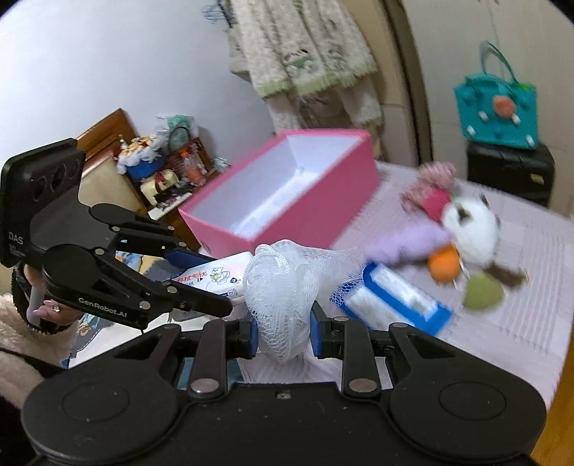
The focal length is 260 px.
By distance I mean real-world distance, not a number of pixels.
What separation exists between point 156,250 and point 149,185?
1118 mm

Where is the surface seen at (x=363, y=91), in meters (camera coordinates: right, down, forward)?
(0.390, -0.760, 1.093)

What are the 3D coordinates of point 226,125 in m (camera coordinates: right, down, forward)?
(-0.334, -0.733, 1.450)

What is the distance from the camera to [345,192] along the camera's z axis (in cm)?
38.8

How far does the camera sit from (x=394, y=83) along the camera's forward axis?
1.01 metres

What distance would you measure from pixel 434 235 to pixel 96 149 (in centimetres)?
147.3

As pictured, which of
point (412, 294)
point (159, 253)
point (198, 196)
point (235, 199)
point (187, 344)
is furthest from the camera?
point (235, 199)

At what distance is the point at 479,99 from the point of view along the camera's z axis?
57.6 centimetres

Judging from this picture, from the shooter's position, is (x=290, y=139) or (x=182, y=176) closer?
(x=290, y=139)

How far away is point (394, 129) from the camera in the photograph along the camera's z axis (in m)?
1.21

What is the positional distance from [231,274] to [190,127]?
131.3 centimetres

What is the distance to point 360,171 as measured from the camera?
1.330ft

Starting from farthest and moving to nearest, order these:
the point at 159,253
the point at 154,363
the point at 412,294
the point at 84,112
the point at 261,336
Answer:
the point at 84,112
the point at 412,294
the point at 159,253
the point at 261,336
the point at 154,363

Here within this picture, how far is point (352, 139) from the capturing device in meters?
0.43

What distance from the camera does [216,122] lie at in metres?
1.41

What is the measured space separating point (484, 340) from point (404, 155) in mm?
1296

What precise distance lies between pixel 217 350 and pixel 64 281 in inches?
4.84

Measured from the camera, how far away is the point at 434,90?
0.81 m

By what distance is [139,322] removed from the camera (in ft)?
0.48

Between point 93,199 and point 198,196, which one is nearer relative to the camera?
point 198,196

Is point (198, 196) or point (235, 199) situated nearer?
point (198, 196)

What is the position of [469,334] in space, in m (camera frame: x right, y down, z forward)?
(0.199, 0.091, 0.224)

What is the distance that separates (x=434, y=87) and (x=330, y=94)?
0.62 metres
